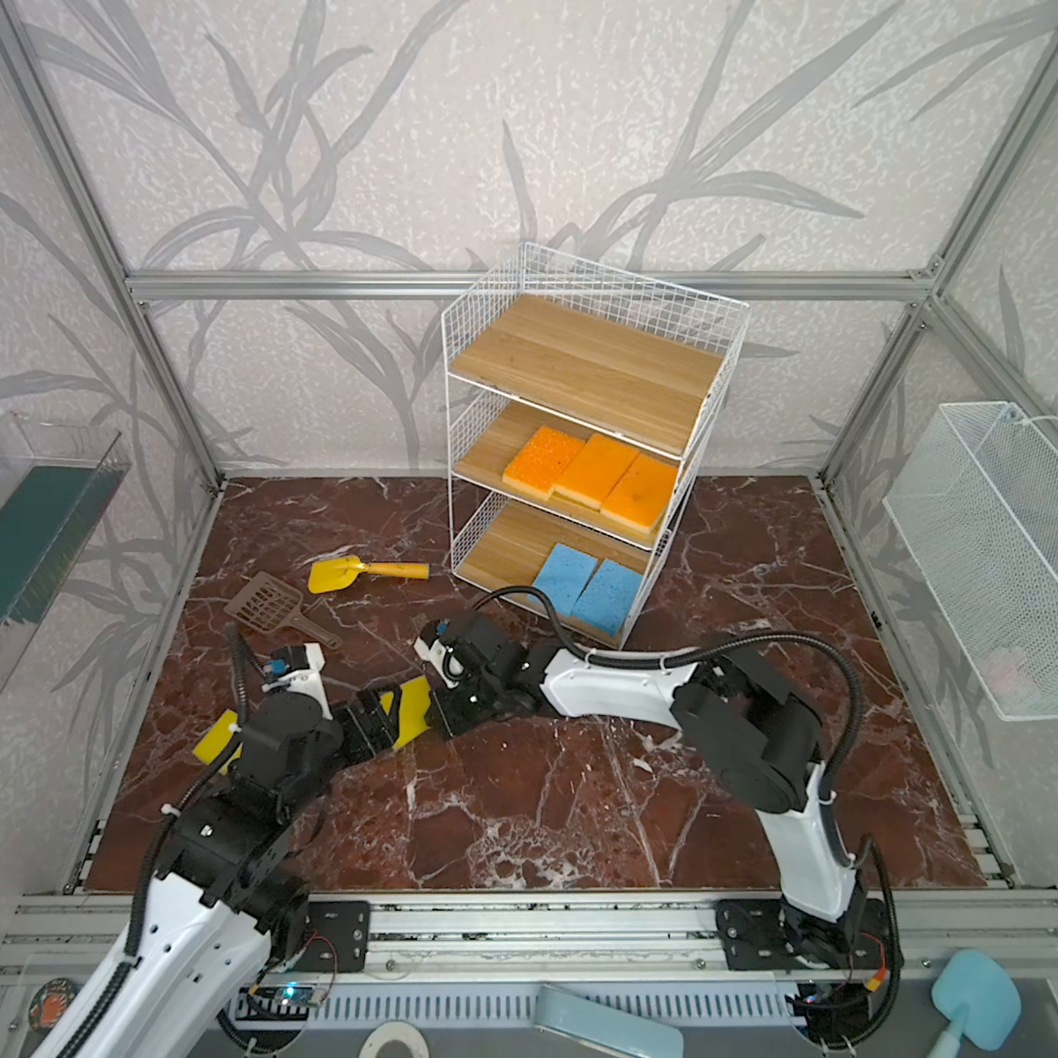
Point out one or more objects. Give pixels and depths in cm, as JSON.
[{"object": "brown slotted litter scoop", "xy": [265, 601], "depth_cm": 105.4}, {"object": "yellow plastic scoop", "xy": [333, 572], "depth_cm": 107.7}]
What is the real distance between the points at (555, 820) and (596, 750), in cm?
11.1
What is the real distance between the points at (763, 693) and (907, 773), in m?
0.517
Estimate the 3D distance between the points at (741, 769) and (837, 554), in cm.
73.7
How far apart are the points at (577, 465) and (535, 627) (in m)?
0.288
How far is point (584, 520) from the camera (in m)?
0.844
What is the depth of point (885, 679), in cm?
97.4
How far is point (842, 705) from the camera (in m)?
0.944
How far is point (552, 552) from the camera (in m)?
1.092
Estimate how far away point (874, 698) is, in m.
0.954
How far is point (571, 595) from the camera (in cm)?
103.7
